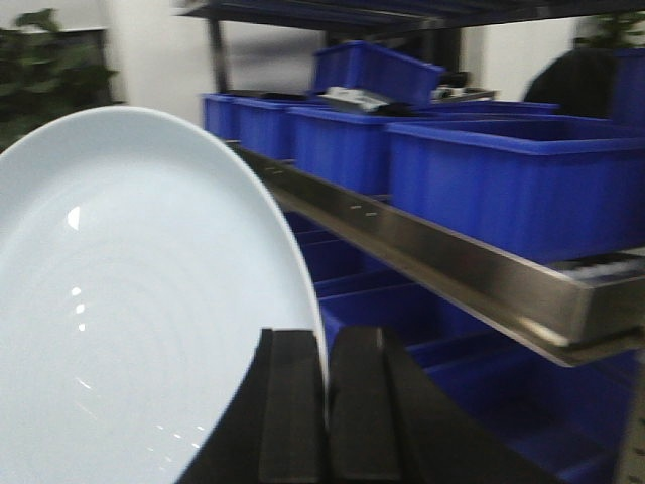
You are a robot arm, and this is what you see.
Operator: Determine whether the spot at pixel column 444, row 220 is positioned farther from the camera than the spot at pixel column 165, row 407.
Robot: Yes.
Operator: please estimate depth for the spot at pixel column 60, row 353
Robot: Approx. 18.4 cm.
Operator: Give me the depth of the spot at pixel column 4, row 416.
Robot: Approx. 19.5 cm.
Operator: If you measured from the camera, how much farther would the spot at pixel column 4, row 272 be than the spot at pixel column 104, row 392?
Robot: Approx. 2.7 cm.
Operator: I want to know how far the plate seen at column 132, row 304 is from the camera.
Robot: Approx. 17.9 cm.
